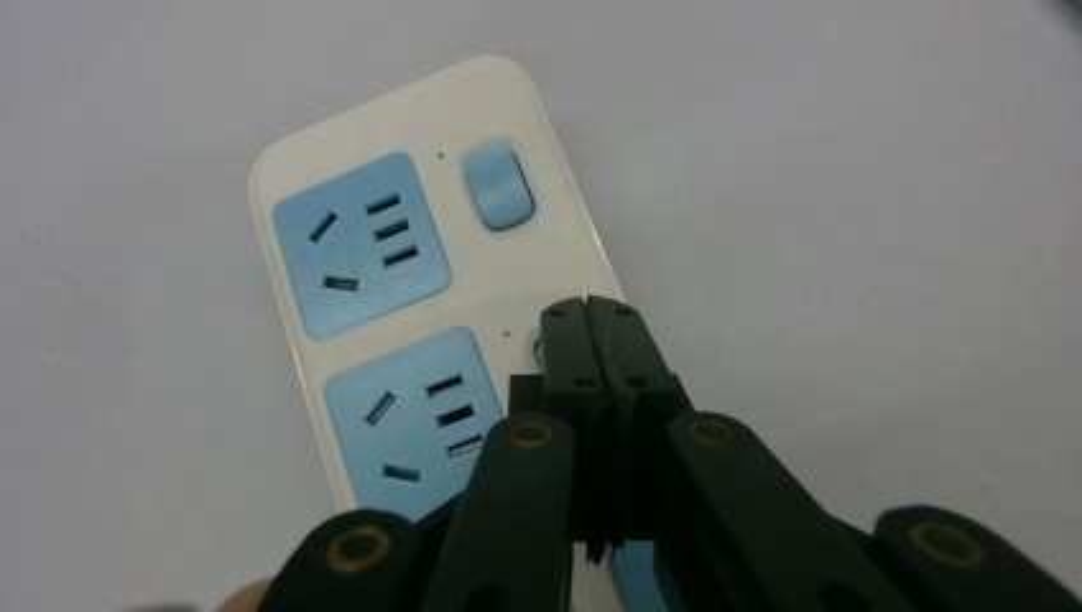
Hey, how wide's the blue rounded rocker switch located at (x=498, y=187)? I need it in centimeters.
Something like 1 cm.
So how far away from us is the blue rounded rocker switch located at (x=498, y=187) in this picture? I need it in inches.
The depth is 5 in.
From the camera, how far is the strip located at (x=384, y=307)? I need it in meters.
0.12 m.
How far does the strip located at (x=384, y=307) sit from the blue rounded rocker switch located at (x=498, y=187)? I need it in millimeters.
roughly 35 mm
